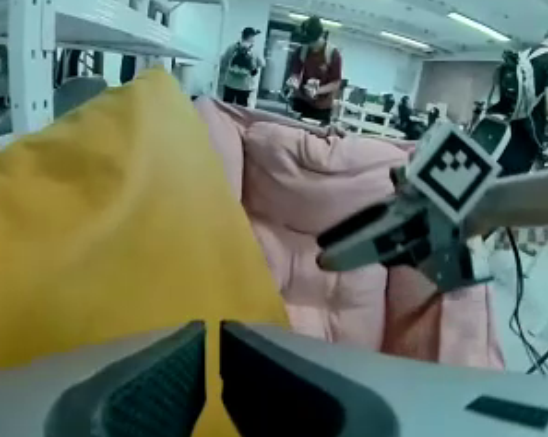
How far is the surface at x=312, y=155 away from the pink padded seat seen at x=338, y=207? My estimate is 11.5 cm.
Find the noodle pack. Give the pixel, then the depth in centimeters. This photo doesn't show any noodle pack.
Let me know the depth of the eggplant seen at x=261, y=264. I can't spot any eggplant.
